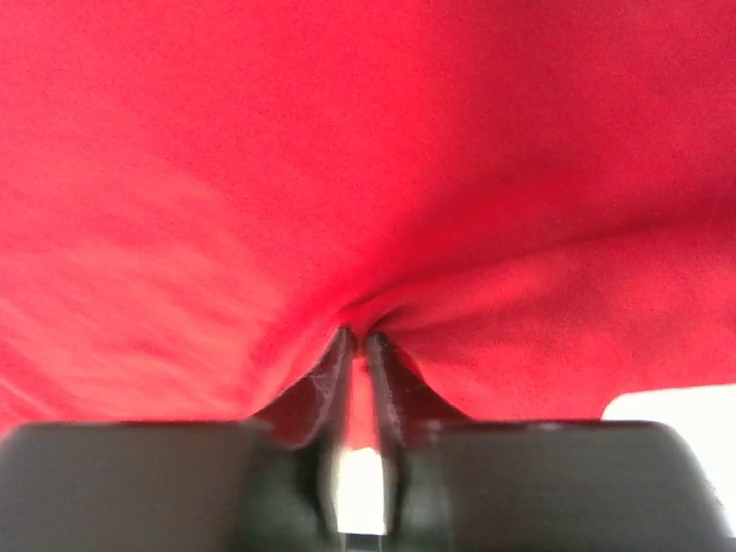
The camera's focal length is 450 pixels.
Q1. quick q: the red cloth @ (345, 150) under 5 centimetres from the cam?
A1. No.

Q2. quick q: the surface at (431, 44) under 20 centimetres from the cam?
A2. Yes.

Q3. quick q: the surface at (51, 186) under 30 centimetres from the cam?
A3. Yes.

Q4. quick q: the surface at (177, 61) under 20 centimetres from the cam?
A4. Yes.

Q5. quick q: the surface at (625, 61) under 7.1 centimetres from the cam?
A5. No.

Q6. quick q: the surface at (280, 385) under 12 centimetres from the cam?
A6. No.

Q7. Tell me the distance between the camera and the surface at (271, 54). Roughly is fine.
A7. 11 centimetres.

